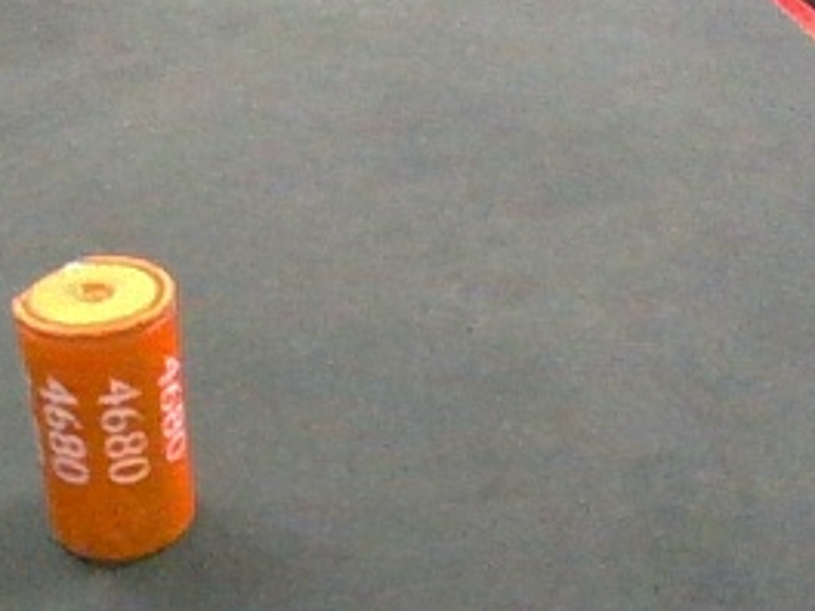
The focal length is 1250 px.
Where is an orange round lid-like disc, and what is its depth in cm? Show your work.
Position in the image: (100, 294)
Edge pixels: (23, 296), (174, 296)
Size in pixels = 174 - 23 = 151 px
Physical size: about 4.2 cm
Distance from the camera = focal length * physical size / size in pixels = 1250 * 4.2 / 151 = 34.8 cm
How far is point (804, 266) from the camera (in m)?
0.575
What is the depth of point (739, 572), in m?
0.374
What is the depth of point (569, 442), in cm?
43.5
